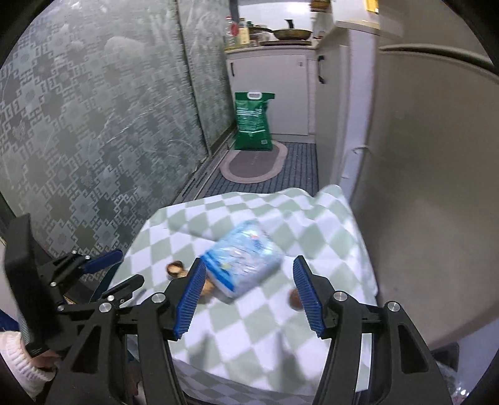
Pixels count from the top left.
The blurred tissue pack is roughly 2.9 inches across.
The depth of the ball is 6.4 inches.
